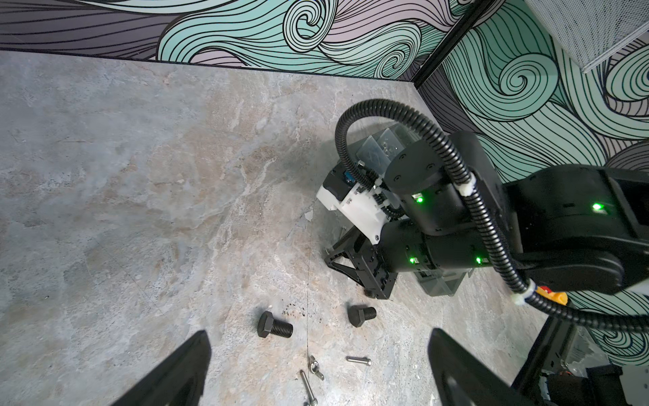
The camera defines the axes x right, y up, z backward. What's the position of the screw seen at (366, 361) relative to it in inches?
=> (2.5, -7.8, -12.3)
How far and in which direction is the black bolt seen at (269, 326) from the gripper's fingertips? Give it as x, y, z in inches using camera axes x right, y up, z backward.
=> (-2.4, -3.1, -6.7)
